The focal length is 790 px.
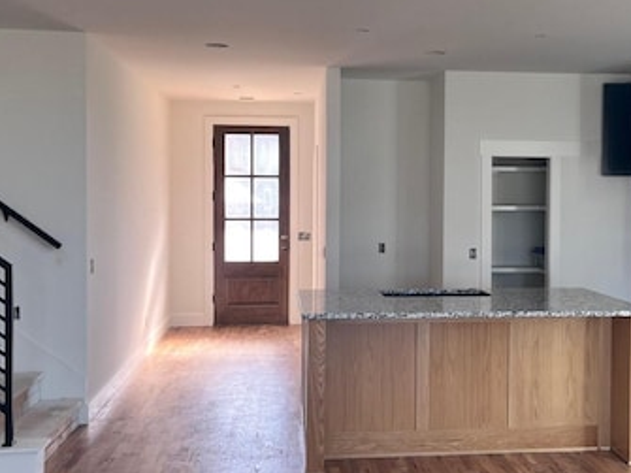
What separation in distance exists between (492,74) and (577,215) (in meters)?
1.36

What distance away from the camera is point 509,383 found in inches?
176

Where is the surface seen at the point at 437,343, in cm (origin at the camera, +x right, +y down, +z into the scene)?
(69, 60, 444)

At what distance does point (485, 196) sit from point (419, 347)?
2.16m

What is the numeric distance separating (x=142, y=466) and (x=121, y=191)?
2.46 meters

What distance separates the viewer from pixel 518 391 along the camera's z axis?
447 centimetres

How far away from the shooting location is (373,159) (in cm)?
672

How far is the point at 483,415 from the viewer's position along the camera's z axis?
4471mm

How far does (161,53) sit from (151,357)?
9.48 ft

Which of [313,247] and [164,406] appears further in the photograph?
[313,247]

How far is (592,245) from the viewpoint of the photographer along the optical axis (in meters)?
6.37

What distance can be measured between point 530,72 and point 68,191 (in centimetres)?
353

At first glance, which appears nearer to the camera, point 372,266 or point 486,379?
point 486,379

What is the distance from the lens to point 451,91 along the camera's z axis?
621cm

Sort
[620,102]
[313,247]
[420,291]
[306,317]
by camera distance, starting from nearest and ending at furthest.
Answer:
1. [306,317]
2. [420,291]
3. [620,102]
4. [313,247]

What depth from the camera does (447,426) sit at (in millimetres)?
4471

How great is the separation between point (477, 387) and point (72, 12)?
10.0ft

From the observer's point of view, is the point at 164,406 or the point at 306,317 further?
the point at 164,406

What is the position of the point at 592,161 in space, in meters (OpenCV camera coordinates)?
(2.28, -0.62, 6.30)

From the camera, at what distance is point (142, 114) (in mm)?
7023

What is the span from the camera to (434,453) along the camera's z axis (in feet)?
14.7

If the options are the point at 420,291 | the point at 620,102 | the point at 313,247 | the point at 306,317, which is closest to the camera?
the point at 306,317

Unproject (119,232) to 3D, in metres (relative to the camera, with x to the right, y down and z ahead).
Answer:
(-1.46, -0.03, 6.22)
